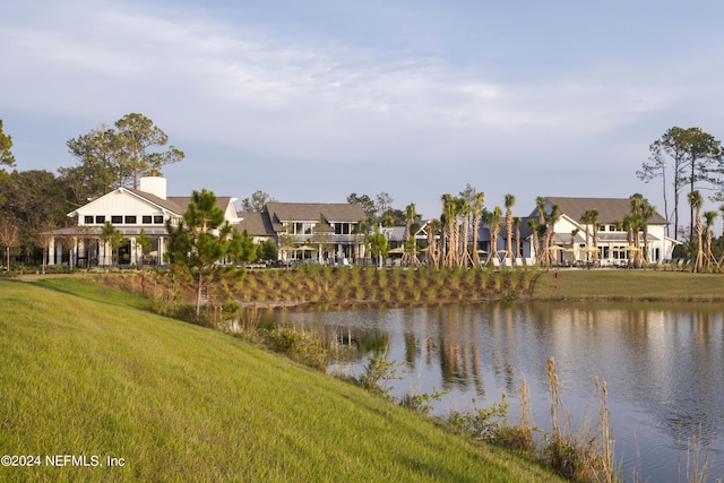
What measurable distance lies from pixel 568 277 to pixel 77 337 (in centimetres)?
4312

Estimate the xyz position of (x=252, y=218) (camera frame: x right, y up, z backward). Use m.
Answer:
(-11.51, 2.39, -68.69)

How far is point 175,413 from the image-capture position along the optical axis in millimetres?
7422

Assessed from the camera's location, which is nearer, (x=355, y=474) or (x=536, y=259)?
(x=355, y=474)

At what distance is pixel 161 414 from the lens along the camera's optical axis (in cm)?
727

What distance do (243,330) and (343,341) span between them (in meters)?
6.00

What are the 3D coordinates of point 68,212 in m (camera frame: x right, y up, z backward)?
(-27.01, 2.71, -59.94)

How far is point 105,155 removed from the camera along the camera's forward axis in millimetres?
67750

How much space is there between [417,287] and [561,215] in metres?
28.6

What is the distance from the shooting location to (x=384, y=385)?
15.2 m

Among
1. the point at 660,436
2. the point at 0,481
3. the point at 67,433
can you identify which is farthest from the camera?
the point at 660,436

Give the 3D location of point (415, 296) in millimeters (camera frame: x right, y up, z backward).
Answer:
(3637, -3752, -44094)

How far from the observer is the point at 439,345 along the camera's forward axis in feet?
81.6

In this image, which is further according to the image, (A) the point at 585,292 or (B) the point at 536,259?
(B) the point at 536,259

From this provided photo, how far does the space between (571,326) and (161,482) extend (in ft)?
90.3

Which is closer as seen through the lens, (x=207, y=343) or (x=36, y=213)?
(x=207, y=343)

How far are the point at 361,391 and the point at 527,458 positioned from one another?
3.96m

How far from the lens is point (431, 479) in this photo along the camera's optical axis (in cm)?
703

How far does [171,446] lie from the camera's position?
643cm

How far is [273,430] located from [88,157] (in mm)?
66444

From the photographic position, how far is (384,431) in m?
8.95

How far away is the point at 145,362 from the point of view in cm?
984

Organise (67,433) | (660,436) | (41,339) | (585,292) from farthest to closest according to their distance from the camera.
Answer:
(585,292), (660,436), (41,339), (67,433)
